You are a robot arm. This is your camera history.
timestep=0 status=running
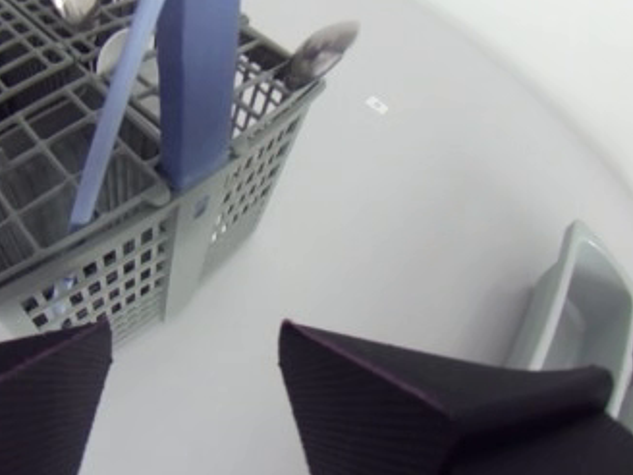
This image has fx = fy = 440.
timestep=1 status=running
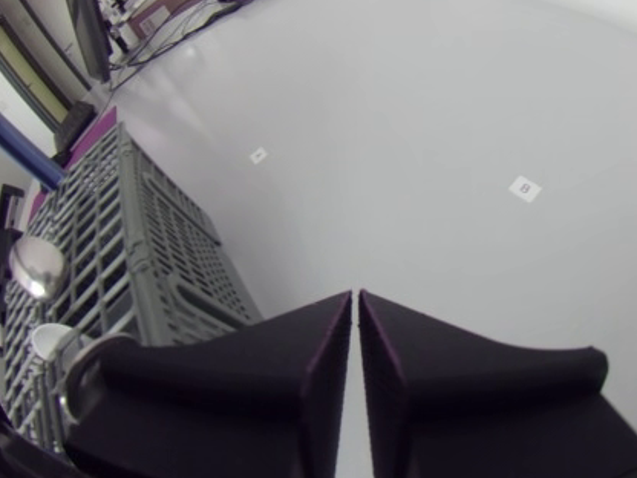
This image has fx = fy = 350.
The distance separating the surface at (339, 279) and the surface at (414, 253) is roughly 5 centimetres.
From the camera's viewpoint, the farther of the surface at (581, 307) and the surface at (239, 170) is the surface at (239, 170).
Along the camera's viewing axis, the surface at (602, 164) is 17 centimetres out.
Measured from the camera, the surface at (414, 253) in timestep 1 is 21 centimetres away.
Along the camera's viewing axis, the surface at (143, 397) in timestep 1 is 4 centimetres out.
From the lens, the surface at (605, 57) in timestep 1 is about 21 centimetres away.
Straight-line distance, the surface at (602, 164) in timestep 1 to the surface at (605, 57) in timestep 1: 15 centimetres.
